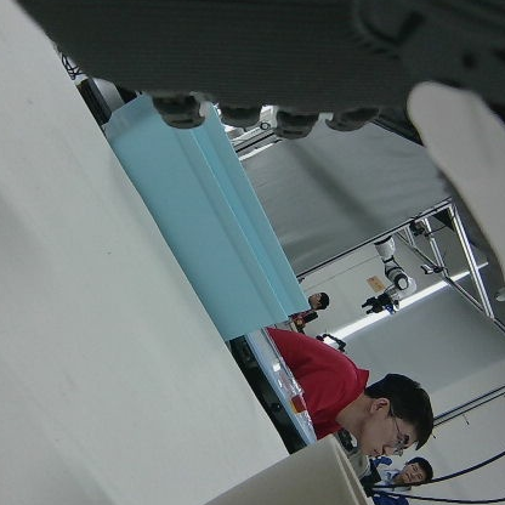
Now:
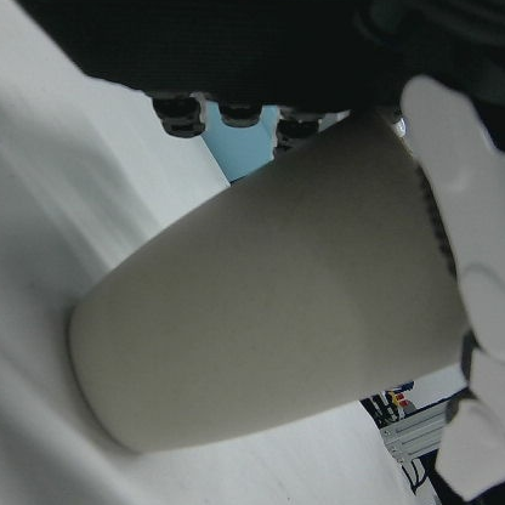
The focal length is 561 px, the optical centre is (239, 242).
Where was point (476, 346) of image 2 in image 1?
on the gripper
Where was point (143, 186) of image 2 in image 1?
[155, 407]
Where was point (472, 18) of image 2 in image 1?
on the gripper
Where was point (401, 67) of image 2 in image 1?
on the gripper
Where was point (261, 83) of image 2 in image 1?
on the gripper
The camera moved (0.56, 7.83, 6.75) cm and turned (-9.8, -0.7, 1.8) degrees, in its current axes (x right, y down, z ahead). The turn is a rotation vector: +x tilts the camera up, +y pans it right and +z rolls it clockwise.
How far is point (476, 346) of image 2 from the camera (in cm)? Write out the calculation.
In image 1: it moves with the camera, so can't triangulate
Estimated depth: about 9.3 cm
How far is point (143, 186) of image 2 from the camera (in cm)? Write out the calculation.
In image 1: (155, 407)
Lens distortion: small
Without the rotation = (155, 407) rotated by (9.8, 0.7, -1.8) degrees = (168, 309)
Parallax in y = 309 - 186 = 123 px
Pixels from centre = 309 - 242 = 67 px
Depth = (focal length * move down - pixels from centre * move ahead) / parallax = (561 * 7.83 - 67 * 6.75) / 123 = (4392.63 - 452.25) / 123 = 3940.38 / 123 = 32.0 cm
